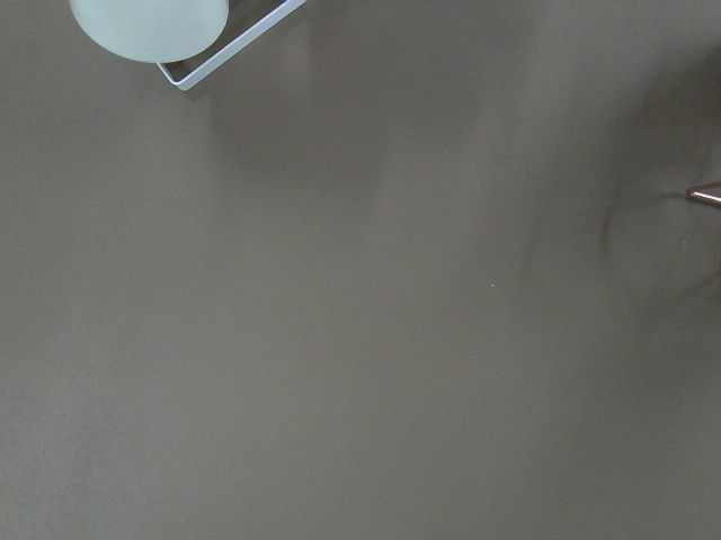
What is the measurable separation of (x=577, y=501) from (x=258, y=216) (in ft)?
0.956

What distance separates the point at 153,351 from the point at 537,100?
1.006 feet

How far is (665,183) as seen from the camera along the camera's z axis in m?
0.344

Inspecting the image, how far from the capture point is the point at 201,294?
355mm

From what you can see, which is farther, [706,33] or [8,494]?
[8,494]

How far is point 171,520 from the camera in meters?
0.365

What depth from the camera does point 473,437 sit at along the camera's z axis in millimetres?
357

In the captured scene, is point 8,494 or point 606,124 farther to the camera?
point 8,494

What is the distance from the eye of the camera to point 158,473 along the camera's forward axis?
36.3cm

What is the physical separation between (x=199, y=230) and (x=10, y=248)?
0.131m

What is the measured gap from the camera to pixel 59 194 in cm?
35.3

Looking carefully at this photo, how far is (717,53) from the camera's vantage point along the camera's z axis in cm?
33.8

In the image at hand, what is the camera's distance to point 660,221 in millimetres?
345

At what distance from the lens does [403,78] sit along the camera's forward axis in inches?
13.51

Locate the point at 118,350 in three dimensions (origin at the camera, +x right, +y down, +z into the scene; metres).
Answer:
(-0.166, 0.053, 0.359)

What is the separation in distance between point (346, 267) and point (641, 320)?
20.0 centimetres

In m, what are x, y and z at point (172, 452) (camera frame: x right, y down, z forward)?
(-0.130, 0.125, 0.362)

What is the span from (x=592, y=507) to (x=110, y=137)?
0.412 metres

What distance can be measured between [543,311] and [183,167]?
10.21 inches

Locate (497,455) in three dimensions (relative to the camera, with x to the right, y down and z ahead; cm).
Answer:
(9.3, 12.4, 35.7)
